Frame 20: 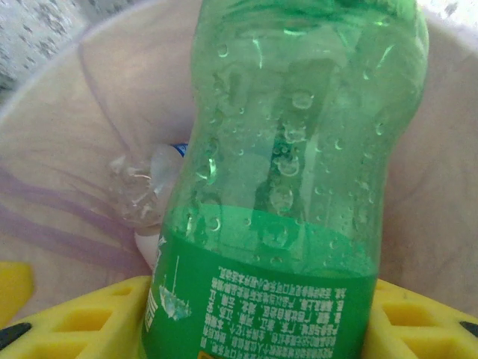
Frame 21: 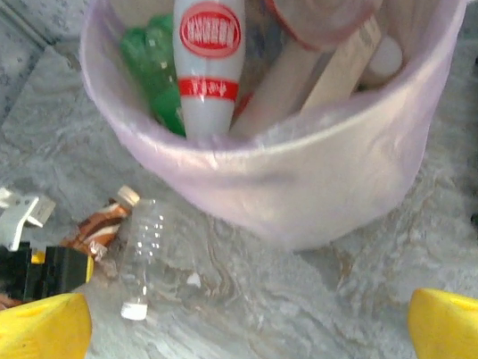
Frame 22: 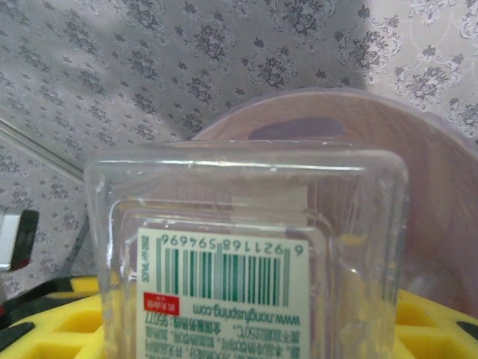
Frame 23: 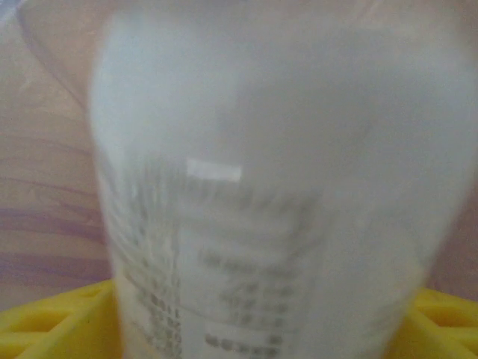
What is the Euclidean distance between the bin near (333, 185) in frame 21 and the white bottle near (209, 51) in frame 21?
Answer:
roughly 12.5cm
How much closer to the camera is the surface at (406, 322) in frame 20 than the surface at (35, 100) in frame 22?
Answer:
47.5cm
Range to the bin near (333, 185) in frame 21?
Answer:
roughly 20.9cm
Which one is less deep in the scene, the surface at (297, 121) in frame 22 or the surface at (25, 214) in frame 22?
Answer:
the surface at (25, 214) in frame 22
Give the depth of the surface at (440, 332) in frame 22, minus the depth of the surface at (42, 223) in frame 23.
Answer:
-8.8cm
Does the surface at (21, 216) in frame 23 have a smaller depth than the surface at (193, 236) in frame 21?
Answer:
yes
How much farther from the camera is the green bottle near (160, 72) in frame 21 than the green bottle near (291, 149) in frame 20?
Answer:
22.1cm
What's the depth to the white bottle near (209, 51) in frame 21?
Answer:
roughly 24.1cm
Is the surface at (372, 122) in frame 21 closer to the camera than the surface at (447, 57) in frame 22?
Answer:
yes
